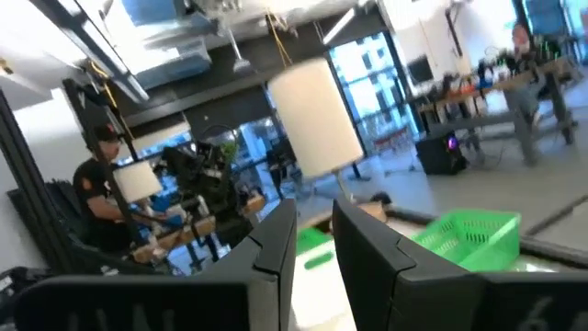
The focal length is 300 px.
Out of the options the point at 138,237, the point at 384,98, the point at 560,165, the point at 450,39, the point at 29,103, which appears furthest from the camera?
the point at 384,98

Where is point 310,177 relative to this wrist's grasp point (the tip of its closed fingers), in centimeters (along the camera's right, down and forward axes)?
(3.1, 1.6, 60.8)

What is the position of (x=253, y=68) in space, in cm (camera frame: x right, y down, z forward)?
(-66.4, -159.2, 502.6)

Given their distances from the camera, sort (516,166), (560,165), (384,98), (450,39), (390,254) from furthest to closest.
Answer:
(384,98)
(450,39)
(516,166)
(560,165)
(390,254)

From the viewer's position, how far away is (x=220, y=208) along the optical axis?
713mm

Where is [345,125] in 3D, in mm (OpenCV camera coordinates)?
(122, -87, 690)

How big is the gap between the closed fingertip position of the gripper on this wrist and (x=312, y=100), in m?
0.58

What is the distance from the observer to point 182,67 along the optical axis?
4.60 metres

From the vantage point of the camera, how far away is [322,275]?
1.505ft

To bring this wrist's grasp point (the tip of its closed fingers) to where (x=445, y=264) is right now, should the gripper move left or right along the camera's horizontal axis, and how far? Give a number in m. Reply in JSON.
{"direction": "right", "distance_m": 0.022}

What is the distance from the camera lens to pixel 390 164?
4901 mm

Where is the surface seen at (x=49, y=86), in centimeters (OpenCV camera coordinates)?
(-315.1, -98.8, 383.5)

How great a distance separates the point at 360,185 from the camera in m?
4.67

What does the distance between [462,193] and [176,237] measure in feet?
8.58

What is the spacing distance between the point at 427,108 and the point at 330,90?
11.079ft

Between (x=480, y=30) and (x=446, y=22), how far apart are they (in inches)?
18.73

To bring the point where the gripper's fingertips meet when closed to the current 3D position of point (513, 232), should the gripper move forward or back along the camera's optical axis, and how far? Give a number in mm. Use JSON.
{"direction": "forward", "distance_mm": 299}

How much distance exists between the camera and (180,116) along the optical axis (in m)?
4.96

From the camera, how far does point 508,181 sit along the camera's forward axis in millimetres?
2754

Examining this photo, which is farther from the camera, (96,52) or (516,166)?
(516,166)

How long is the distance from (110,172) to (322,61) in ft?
5.20

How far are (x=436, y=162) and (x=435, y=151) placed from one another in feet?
0.46

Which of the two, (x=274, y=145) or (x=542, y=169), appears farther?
(x=274, y=145)

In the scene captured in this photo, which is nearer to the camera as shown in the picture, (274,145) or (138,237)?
(138,237)

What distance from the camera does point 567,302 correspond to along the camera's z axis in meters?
0.04

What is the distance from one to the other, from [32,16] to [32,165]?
122.97 inches

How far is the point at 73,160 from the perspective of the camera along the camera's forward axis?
146.36 inches
